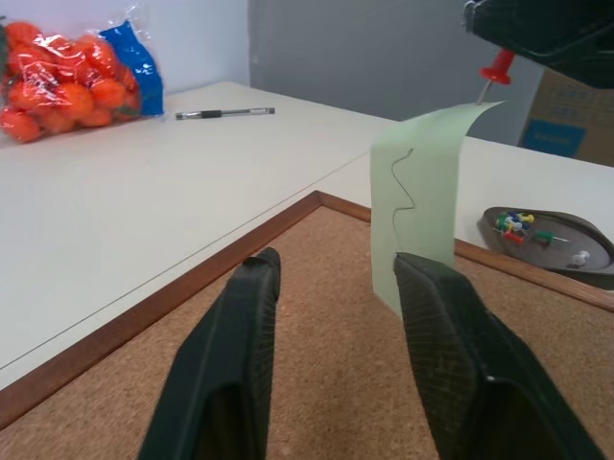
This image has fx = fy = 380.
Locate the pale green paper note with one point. column 419, row 196
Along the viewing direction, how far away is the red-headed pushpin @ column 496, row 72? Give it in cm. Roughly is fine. 9 centimetres
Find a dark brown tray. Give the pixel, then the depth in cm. column 549, row 251, 28 centimetres
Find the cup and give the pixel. no cup visible
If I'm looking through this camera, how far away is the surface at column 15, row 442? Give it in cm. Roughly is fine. 15 centimetres
